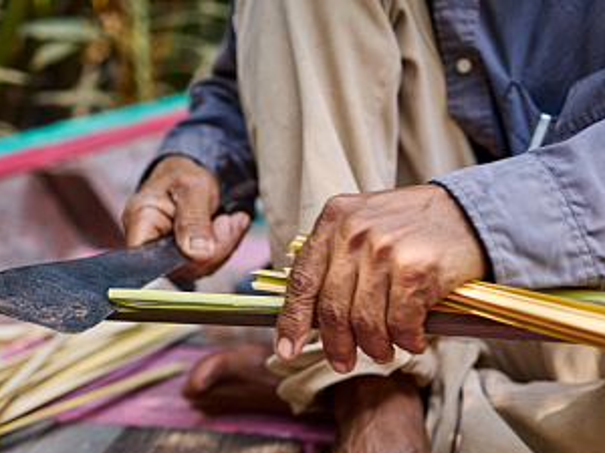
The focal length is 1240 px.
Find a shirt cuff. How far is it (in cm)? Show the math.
Position in the image: (525, 224)
Edges: (470, 168), (587, 286)
Apparent span = sqrt((587 - 470)**2 + (286 - 168)**2) = 166 px
Actual span ~ 9.5 cm
Depth = focal length * actual span / apparent span = 1240 * 9.5 / 166 = 71.0 cm
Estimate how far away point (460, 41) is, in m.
0.861
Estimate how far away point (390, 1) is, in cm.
85.7
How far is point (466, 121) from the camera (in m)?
0.883
